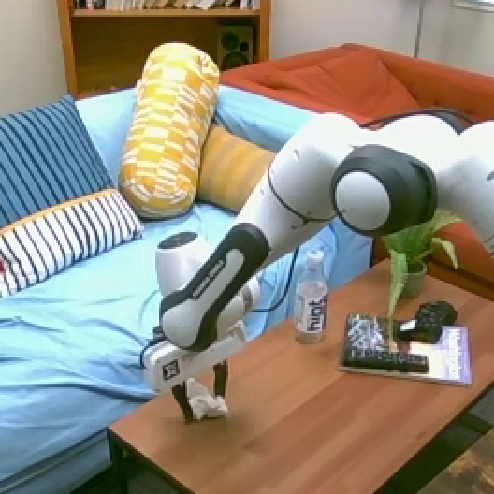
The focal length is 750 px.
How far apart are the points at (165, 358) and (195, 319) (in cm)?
19.1
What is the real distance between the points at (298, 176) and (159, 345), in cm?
43.4
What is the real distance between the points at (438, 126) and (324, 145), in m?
0.133
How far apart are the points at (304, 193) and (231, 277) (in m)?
0.158
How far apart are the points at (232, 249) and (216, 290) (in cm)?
7.1
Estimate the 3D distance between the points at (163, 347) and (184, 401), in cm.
12.2
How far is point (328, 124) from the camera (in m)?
0.898
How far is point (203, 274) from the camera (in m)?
1.036
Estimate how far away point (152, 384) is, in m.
1.249
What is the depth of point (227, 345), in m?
1.316
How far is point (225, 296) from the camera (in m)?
1.031
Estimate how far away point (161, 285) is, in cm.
119.1
